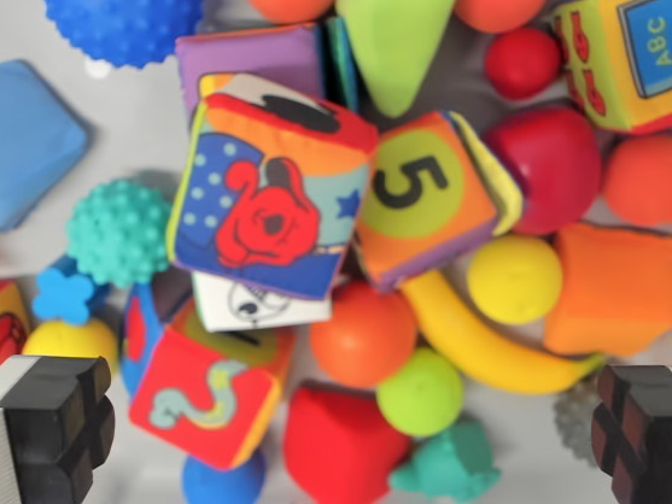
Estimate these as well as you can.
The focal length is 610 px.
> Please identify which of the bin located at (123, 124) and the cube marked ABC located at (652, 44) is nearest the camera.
Looks like the cube marked ABC.
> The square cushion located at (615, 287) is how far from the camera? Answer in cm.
Maybe 41.9 cm.
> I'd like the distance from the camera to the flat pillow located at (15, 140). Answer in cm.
That's 38.3 cm.
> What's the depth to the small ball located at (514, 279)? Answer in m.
It's roughly 0.391 m from the lens.
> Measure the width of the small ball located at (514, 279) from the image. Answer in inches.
I'd estimate 2.4 in.
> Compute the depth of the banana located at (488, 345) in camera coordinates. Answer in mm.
About 430 mm from the camera.
